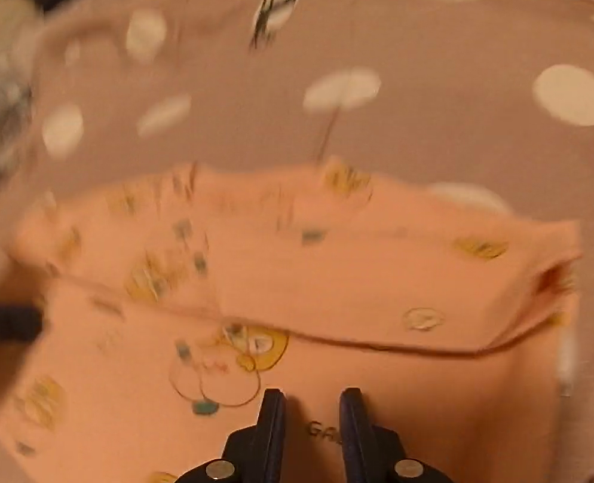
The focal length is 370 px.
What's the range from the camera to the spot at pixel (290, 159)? 9.9 inches
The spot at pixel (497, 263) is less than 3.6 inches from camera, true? Nope
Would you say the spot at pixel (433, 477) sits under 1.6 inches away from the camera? Nope
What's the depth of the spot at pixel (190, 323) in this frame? 6.3 inches
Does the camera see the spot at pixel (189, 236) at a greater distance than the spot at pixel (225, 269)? Yep
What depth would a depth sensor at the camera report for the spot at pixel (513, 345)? 4.6 inches
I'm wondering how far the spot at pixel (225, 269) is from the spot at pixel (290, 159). 4.2 inches
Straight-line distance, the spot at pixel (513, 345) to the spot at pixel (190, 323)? 5.4 inches
